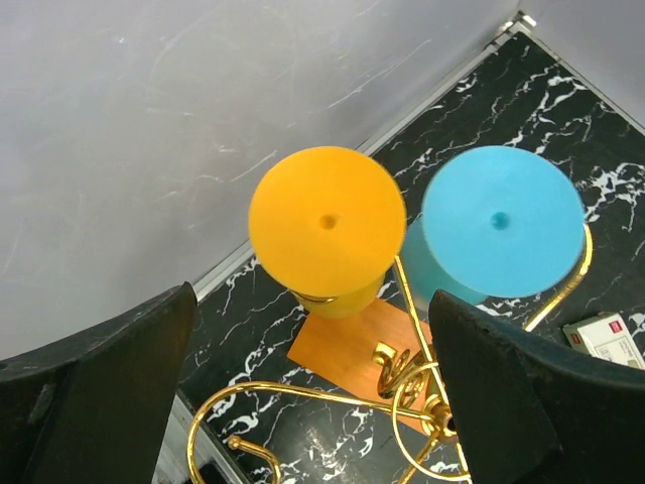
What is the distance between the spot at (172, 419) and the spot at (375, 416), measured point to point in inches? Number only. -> 10.3
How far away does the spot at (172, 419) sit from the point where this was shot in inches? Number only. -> 20.1
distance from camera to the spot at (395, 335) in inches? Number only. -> 19.3
